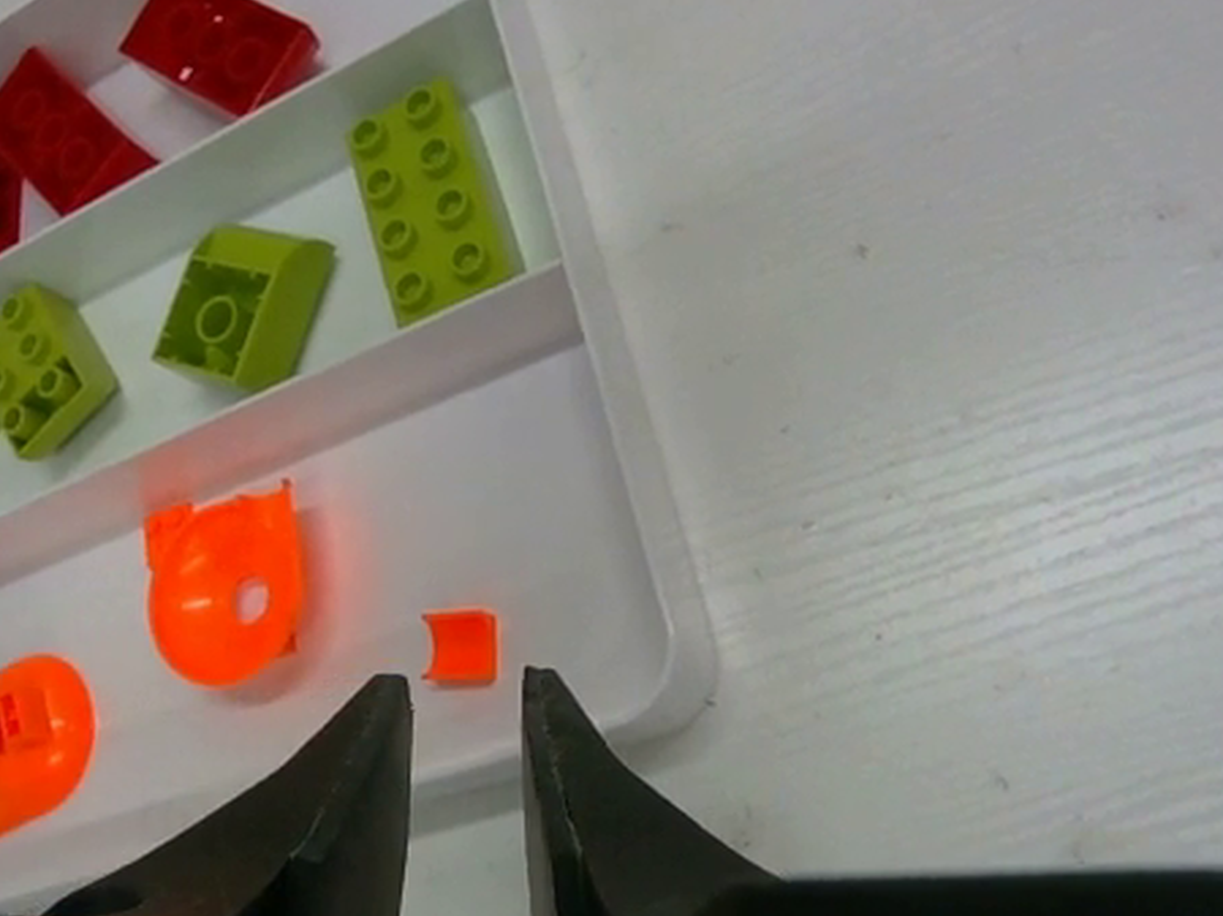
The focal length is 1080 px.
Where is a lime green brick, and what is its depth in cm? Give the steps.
Location: (254, 284)
Edges: (217, 379), (271, 231)
Size in pixels = √((271 - 217)² + (379 - 231)²) = 158 px
Physical size ≈ 4.3 cm
Depth = focal length × physical size / size in pixels = 1080 × 4.3 / 158 = 29.4 cm
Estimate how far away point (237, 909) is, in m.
0.07
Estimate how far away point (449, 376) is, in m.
0.27
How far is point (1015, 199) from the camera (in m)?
0.23
